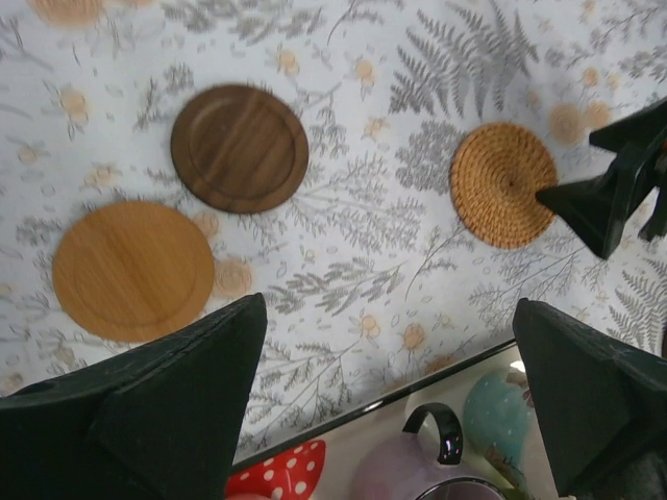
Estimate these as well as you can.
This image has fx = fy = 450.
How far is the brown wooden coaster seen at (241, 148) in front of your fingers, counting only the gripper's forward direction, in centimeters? Around 17 centimeters to go.
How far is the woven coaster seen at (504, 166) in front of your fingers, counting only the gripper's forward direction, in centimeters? That'd be 22 centimeters.
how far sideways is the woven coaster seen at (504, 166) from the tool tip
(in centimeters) That's 9 centimeters right.
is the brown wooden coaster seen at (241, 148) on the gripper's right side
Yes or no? No.
